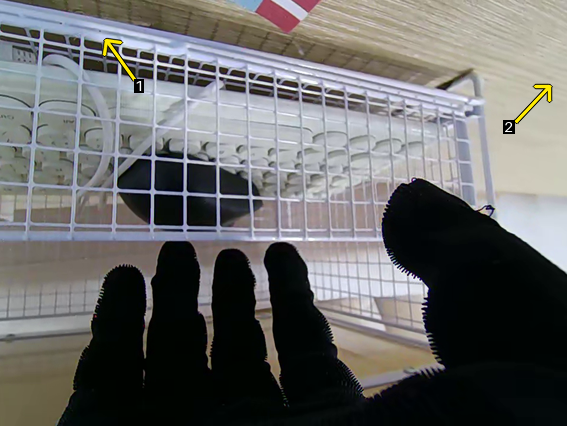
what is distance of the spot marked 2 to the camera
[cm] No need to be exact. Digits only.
24
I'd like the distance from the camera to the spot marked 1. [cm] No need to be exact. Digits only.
12
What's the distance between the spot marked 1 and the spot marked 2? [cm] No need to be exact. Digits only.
28
